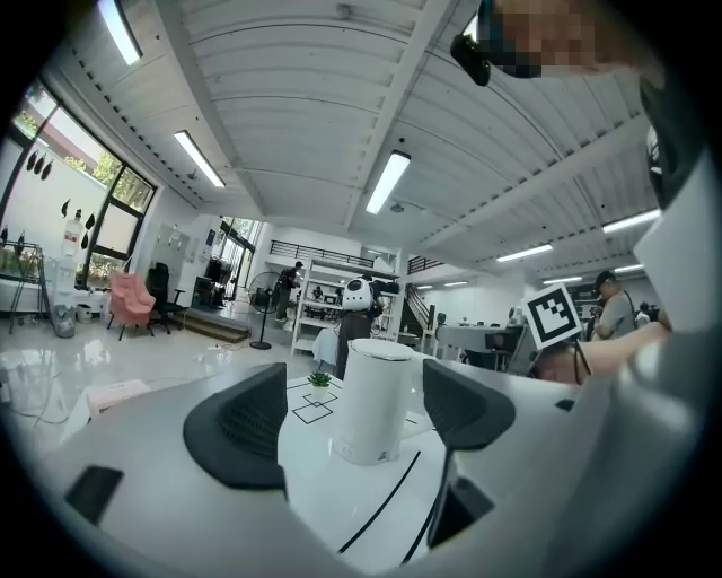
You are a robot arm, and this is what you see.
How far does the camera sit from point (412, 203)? 2.59 m
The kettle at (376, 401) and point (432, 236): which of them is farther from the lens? Point (432, 236)
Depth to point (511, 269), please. 4.14 m
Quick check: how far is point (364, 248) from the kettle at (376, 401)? 5.81 m
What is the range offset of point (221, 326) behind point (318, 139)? 1.17 m
